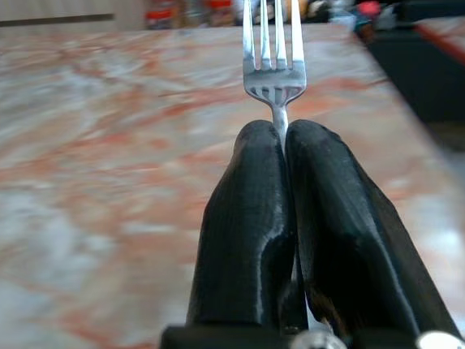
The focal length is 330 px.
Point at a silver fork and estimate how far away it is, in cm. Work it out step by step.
Location: (274, 87)
Edge pixels: (243, 70), (304, 66)
Apparent span = √((304 − 243)² + (70 − 66)²) = 61 px
Physical span ≈ 2.3 cm
Depth = focal length × physical span ÷ apparent span = 330 × 2.3 ÷ 61 = 12.4 cm
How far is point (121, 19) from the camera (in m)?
1.127
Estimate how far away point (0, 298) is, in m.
0.194
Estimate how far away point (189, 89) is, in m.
0.457
